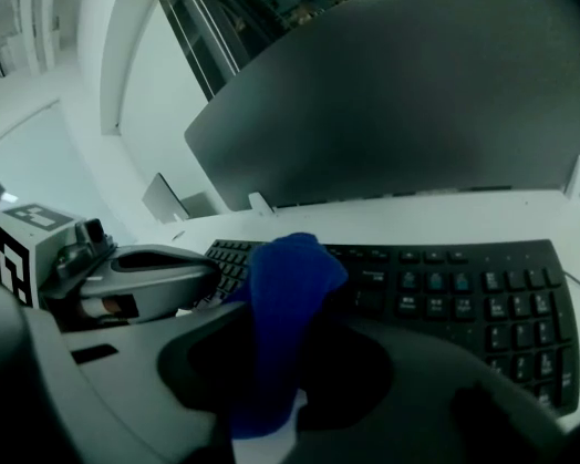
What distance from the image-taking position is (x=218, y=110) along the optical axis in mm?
231

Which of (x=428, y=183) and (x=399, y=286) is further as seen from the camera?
(x=428, y=183)

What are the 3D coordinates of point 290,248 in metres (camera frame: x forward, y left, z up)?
(0.096, 0.000, -0.010)

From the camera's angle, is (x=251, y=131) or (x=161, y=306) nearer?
(x=161, y=306)

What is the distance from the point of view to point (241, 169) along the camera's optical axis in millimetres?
308

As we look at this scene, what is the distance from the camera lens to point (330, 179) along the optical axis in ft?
0.790

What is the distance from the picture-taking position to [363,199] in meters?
0.254

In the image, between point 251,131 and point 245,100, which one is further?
point 251,131

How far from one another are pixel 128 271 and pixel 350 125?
259mm

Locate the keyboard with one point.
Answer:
[466, 302]

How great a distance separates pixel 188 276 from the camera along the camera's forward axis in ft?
0.351

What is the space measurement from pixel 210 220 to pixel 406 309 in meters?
0.553

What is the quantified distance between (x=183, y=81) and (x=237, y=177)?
20.92 inches

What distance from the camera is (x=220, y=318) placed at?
0.076m

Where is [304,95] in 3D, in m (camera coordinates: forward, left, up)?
(0.169, -0.021, 0.168)

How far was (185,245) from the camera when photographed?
1.529ft

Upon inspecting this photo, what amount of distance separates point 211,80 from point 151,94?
434 millimetres

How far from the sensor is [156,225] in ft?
3.898

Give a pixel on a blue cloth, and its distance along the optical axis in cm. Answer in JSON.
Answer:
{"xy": [280, 291], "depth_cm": 8.1}
